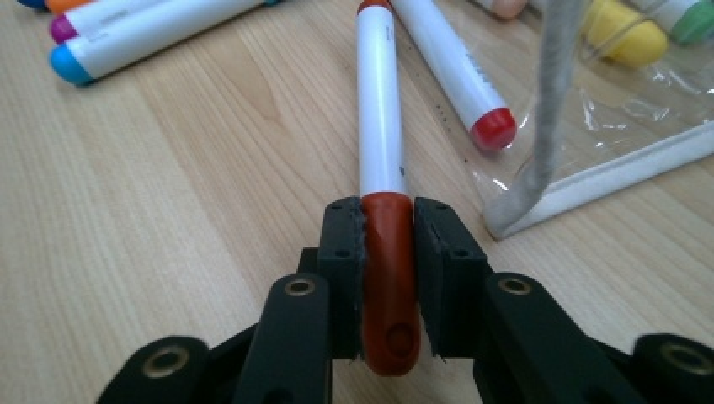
| real distance the red-capped marker seen at (x=452, y=68) to the spot at pixel (x=436, y=137) | 26 millimeters |
| the spot at pixel (x=100, y=186) z-depth | 129 millimeters |
| more distant of the spot at pixel (x=314, y=56) / the red-capped marker seen at (x=452, y=68) | the spot at pixel (x=314, y=56) |
| est. distance the spot at pixel (x=310, y=386) to the spot at pixel (x=325, y=180) | 88 millimeters |
| the spot at pixel (x=679, y=169) distance from viewpoint | 130 millimeters |
| the spot at pixel (x=571, y=285) vs the spot at pixel (x=310, y=386) depth delta | 65 millimeters |
| the spot at pixel (x=436, y=137) z distance from camera | 137 millimeters |
| measured depth of the spot at pixel (x=325, y=180) | 129 millimeters |
